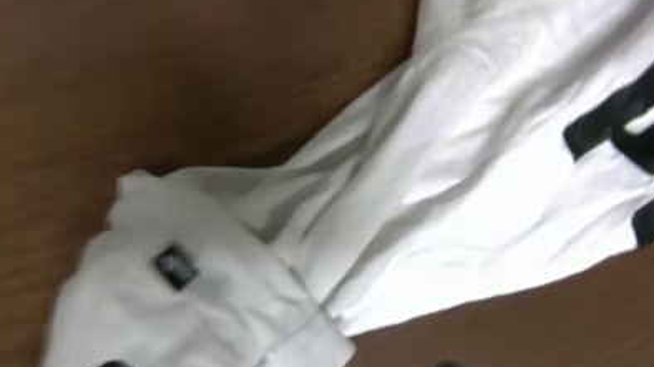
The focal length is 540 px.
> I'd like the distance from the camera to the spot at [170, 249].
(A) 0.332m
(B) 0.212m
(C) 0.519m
B
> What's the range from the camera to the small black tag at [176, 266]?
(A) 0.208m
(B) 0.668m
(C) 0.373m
A
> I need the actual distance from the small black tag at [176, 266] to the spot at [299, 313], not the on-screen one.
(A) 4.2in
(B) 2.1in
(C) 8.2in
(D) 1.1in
B
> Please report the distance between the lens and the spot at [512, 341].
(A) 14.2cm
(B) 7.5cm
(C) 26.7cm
C
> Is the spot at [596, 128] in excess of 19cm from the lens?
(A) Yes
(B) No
A
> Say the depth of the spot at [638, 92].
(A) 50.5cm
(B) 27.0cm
B
